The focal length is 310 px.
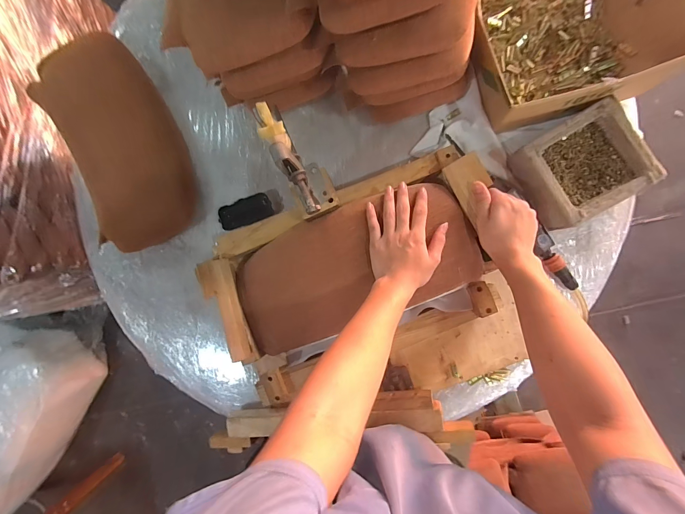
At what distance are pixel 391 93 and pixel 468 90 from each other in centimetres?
16.4

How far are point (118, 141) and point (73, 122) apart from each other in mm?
81

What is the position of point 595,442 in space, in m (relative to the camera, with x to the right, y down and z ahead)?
(0.260, 0.190, 0.315)

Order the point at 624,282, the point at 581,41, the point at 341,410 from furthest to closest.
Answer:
the point at 624,282 → the point at 581,41 → the point at 341,410

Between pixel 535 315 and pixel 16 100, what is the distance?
1.199 metres

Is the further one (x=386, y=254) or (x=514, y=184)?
(x=514, y=184)

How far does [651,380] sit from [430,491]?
1551 millimetres

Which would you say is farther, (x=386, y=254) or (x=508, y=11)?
(x=508, y=11)

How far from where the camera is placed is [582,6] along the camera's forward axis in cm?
57.6

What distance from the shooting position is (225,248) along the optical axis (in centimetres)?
57.3

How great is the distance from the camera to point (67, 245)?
81.2cm

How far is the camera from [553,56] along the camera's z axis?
1.901 feet

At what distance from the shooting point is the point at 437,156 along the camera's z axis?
0.548 m

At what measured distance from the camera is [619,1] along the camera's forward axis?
1.850 ft

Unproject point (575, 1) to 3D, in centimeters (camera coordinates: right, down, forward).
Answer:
(43.3, -47.5, 57.0)

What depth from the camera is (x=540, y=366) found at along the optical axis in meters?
0.389

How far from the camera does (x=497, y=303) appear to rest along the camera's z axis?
545 mm

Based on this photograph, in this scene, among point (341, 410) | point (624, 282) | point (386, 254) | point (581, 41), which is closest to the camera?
point (341, 410)

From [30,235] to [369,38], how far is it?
0.866 metres

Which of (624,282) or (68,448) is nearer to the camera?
(624,282)

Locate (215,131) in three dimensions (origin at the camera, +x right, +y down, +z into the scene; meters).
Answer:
(-0.277, -0.273, 0.667)

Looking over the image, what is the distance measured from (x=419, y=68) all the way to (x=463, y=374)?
0.531m

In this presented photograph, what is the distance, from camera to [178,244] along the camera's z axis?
2.142ft
